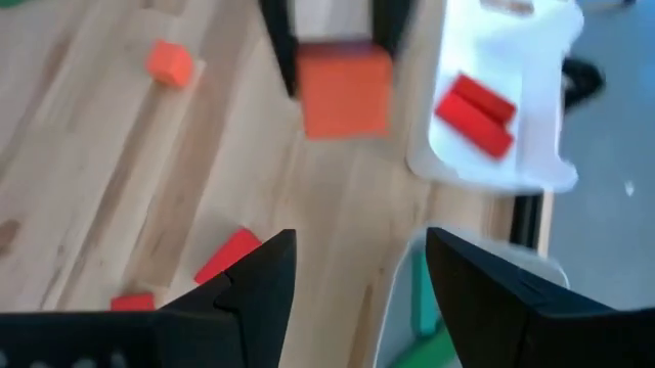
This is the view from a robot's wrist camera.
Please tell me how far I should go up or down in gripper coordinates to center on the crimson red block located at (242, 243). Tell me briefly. Go 9.6 cm down.
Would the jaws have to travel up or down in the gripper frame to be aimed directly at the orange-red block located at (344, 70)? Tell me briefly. Move up.
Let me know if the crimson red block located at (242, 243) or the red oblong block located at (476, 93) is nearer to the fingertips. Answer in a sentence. In the comparison of the crimson red block located at (242, 243) and the red oblong block located at (476, 93), the gripper's nearest is the crimson red block.
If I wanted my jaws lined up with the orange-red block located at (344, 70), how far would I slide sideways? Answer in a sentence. Relative to the jaws, the side-to-side position of the orange-red block located at (344, 70) is 0.7 cm to the left.
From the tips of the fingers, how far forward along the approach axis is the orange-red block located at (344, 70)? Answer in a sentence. The approach-axis offset between the TCP and the orange-red block located at (344, 70) is 3.4 cm.
